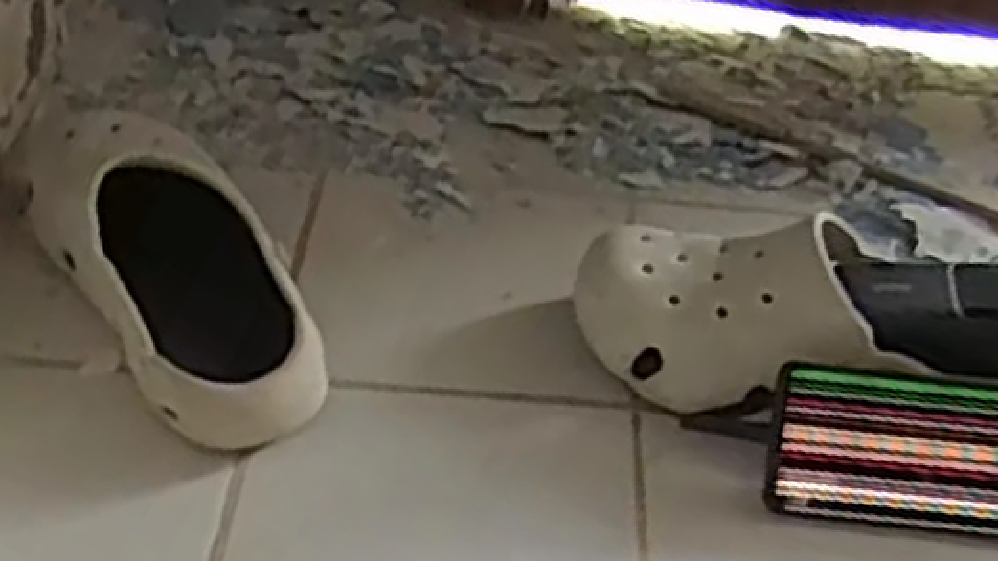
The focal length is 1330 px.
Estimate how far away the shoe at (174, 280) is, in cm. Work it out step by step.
Edge pixels: (62, 111), (283, 438)
Real size across the view ≈ 21.3 cm
Size in pixels = √((283 - 62)² + (438 - 111)²) = 395 px
Depth = focal length × real size / size in pixels = 1330 × 21.3 / 395 = 71.7 cm
